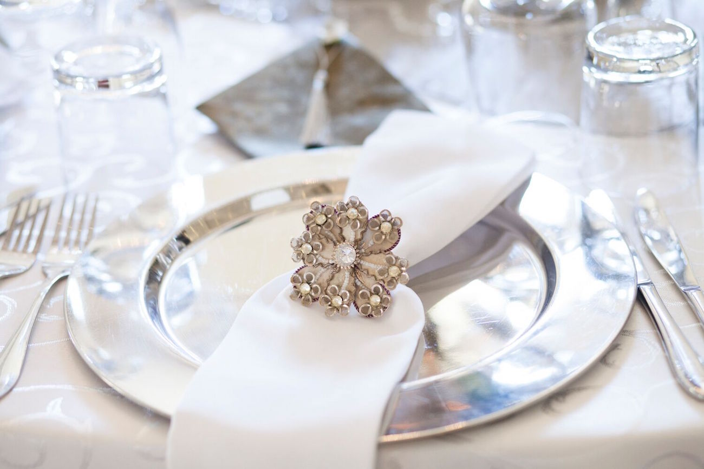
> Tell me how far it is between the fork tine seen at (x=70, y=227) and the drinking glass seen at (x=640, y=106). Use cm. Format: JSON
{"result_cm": 38.4}
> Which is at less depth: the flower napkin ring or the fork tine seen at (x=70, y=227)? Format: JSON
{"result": "flower napkin ring"}
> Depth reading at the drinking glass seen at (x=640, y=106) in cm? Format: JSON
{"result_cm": 75.9}
